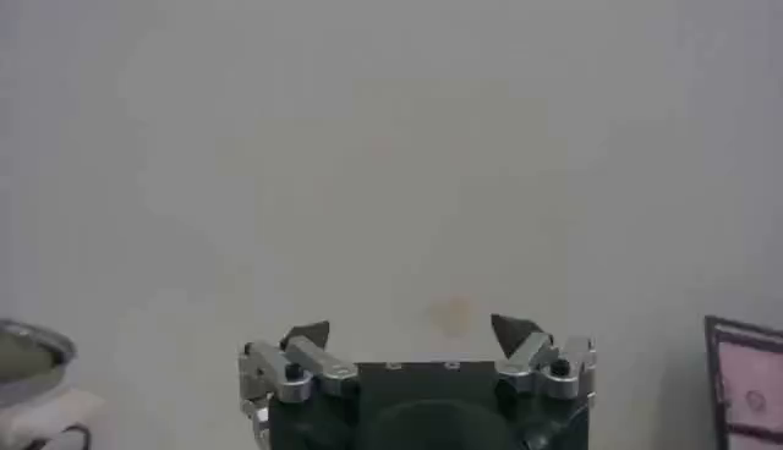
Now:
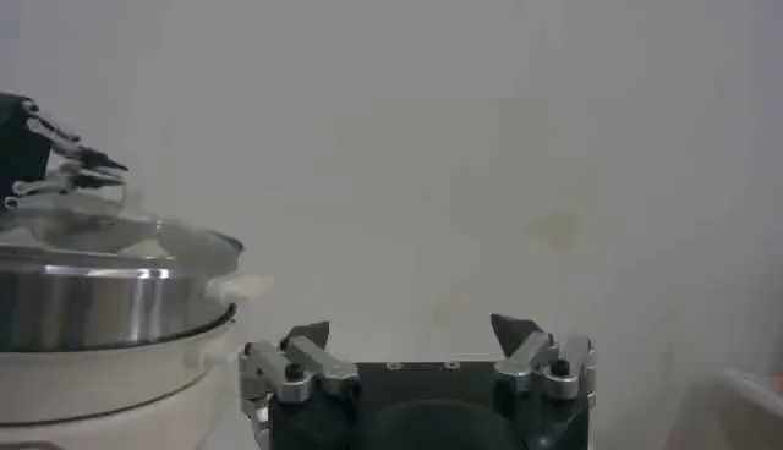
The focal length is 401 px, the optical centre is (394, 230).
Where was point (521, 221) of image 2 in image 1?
[412, 308]
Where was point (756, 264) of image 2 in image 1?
[630, 348]
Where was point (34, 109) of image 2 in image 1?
out of view
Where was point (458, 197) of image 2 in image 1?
[348, 283]
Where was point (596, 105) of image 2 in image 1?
[481, 195]
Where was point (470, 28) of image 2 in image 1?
[361, 118]
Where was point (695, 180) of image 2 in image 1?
[573, 268]
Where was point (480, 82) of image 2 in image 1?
[370, 169]
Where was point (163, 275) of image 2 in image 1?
out of view
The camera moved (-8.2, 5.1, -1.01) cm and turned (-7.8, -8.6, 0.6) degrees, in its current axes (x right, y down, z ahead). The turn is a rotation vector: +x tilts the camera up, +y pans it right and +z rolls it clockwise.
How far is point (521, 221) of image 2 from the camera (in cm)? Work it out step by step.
Match in image 1: (412, 308)
Lens distortion: small
Corrected for the turn = (412, 308) rotated by (7.8, 8.6, -0.6) degrees = (473, 253)
Shift in x = 473 − 521 = -48 px
Pixels from centre = 473 − 394 = 79 px
Depth = (focal length × move right − pixels from centre × move ahead) ÷ shift = (401 × (-8.2) − 79 × (-1.01)) ÷ (-48) = (-3288.2 − (-79.79)) ÷ (-48) = -3208.41 ÷ (-48) = 66.8 cm
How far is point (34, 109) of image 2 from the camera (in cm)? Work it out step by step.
Match in image 1: out of view, so can't triangulate
Estimated depth ≈ 32.3 cm
